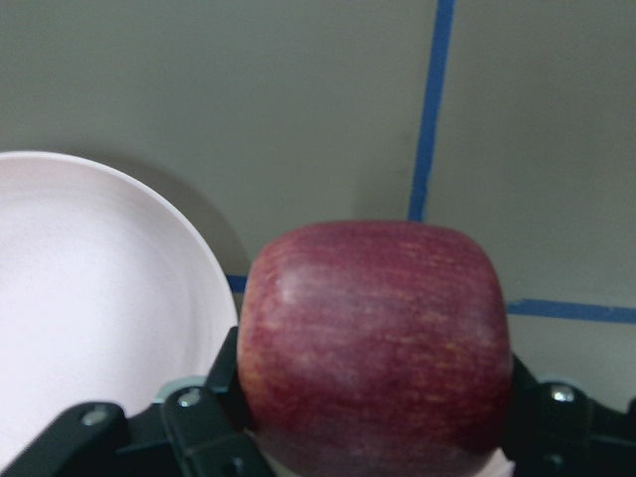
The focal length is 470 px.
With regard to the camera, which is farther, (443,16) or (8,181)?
(443,16)

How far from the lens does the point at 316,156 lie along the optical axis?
25.6cm

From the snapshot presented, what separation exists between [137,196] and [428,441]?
0.18 meters

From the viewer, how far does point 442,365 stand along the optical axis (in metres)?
0.10

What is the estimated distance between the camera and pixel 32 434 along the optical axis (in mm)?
248

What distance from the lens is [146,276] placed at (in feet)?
0.80

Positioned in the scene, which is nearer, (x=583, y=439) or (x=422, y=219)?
(x=583, y=439)

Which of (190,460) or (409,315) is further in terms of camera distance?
(409,315)

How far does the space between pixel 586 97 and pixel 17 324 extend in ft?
1.10

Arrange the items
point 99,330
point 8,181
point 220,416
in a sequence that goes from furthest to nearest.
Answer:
1. point 99,330
2. point 8,181
3. point 220,416

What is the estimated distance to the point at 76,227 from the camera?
240 millimetres

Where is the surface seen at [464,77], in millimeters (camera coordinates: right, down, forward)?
(77, -89, 259)

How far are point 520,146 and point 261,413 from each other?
0.22 meters

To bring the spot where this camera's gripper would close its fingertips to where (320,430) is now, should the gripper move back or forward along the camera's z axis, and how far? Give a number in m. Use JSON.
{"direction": "back", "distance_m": 0.054}

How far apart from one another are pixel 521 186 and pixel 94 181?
0.747 ft

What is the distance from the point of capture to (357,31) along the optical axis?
0.25 m

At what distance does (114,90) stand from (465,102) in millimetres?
190

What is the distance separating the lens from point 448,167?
0.860ft

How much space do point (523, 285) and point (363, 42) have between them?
0.542 ft

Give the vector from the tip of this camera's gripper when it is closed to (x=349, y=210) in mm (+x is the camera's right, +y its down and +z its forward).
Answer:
(1, -54, 100)

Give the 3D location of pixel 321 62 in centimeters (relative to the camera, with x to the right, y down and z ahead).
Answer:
(-0.3, -9.5, 25.2)

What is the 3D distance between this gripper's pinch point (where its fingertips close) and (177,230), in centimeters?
11.9

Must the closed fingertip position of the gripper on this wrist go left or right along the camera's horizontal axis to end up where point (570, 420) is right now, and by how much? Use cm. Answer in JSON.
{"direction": "right", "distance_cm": 4.0}

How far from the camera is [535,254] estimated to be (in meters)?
0.27

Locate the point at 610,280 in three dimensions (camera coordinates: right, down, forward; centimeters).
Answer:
(16.8, 2.6, 27.5)

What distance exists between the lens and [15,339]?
24.4 centimetres

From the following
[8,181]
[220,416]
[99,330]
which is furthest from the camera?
[99,330]
